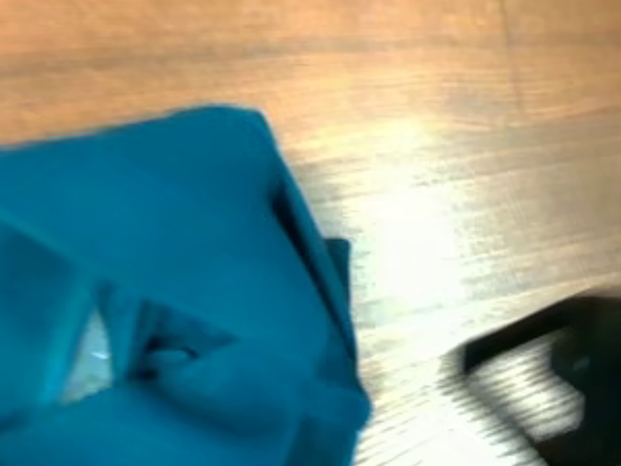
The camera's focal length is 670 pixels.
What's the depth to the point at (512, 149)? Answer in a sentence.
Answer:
The depth of the point at (512, 149) is 37.4 centimetres.
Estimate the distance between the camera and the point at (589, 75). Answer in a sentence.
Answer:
The point at (589, 75) has a depth from the camera of 40.9 centimetres.
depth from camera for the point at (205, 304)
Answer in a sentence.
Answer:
The camera sees the point at (205, 304) at a depth of 27.9 centimetres.
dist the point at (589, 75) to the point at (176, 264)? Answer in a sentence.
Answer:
Between the point at (589, 75) and the point at (176, 264), the distance is 28.7 centimetres.
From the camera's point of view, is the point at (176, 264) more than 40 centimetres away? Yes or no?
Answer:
No.
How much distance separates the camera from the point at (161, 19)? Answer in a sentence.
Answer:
The point at (161, 19) appears at a camera distance of 29.8 centimetres.
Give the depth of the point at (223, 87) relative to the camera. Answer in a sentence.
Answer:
By my estimate, the point at (223, 87) is 30.6 centimetres from the camera.
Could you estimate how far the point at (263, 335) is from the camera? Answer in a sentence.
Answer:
In camera coordinates, the point at (263, 335) has a depth of 29.1 centimetres.
